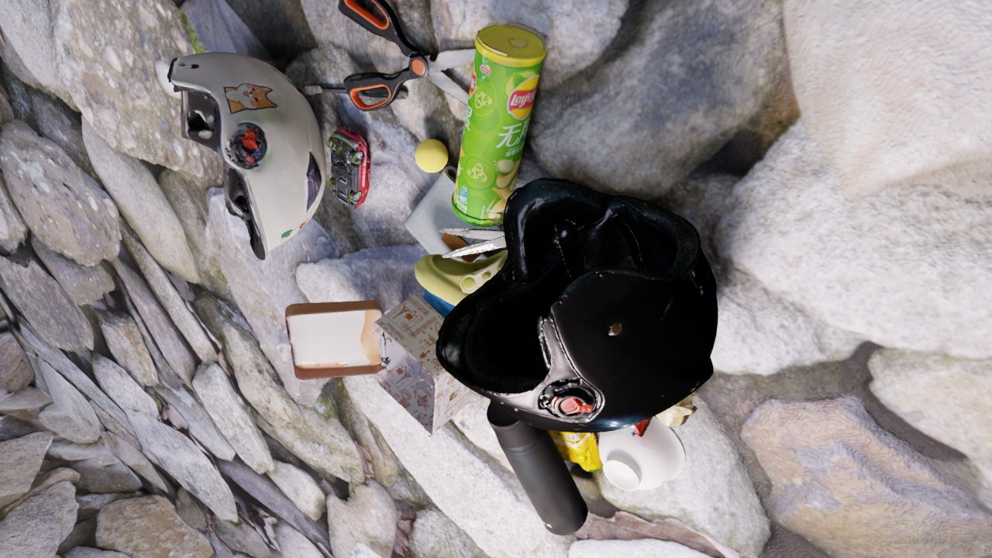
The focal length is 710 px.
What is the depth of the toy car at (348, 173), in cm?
96.1
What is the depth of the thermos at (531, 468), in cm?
96.1
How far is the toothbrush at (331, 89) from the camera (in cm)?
90.6
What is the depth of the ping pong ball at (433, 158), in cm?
86.2
